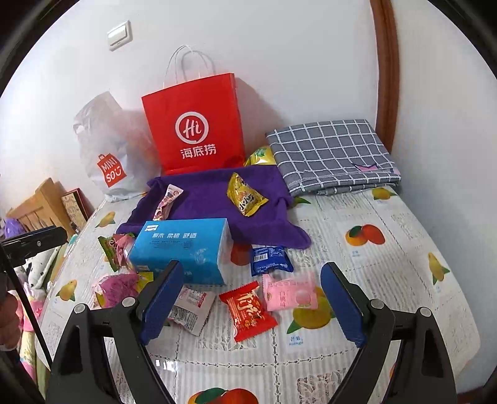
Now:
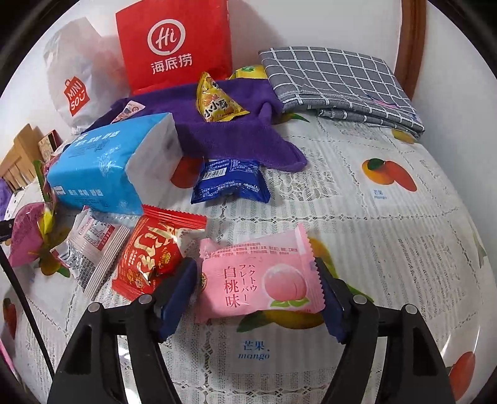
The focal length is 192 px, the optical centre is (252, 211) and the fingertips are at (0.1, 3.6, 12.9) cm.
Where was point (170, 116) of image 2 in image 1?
[226, 221]
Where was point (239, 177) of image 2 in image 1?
[277, 260]
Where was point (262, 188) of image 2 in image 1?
[288, 264]
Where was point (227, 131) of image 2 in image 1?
[262, 228]
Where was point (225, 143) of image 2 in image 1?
[261, 235]
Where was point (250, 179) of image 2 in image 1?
[282, 260]
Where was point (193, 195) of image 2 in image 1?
[251, 271]
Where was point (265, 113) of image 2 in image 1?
[282, 209]
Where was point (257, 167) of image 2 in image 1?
[283, 250]
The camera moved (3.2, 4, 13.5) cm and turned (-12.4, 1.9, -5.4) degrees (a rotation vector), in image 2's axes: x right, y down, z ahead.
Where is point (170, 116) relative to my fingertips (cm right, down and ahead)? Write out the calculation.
In image 1: (226, 221)
Lens distortion: too large to triangulate
Depth by eye ≈ 15.9 cm
Right of the camera ≈ -8.0 cm
Down from the camera ≈ -9.3 cm
From the fingertips = (right, down, depth) - fingertips = (-8.0, -9.3, 15.9) - (0.1, 3.6, 12.9) = (-8.1, -12.9, 3.0) cm
Would the fingertips close on that exact spot? no
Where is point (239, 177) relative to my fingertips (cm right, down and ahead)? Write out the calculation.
In image 1: (277, 260)
Lens distortion: small
Without the rotation = (277, 260) rotated by (12.4, -1.9, 5.4) degrees = (267, 219)
Parallax in y = 219 - 177 = 42 px
Pixels from centre = 219 - 211 = 8 px
Depth = (focal length × move down - pixels from centre × move ahead) / parallax = (192 × 4 - 8 × 13.5) / 42 = (768 - 108) / 42 = 660 / 42 = 15.7 cm
Right of the camera = (x - centre x) × depth / focal length = (239 - 252) × 15.7 / 192 = -1.1 cm
Down from the camera = (y - centre y) × depth / focal length = (177 - 211) × 15.7 / 192 = -2.8 cm
From the fingertips = (right, down, depth) - fingertips = (-1.1, -2.8, 15.7) - (0.1, 3.6, 12.9) = (-1.2, -6.4, 2.8) cm
Would the fingertips close on that exact spot? no
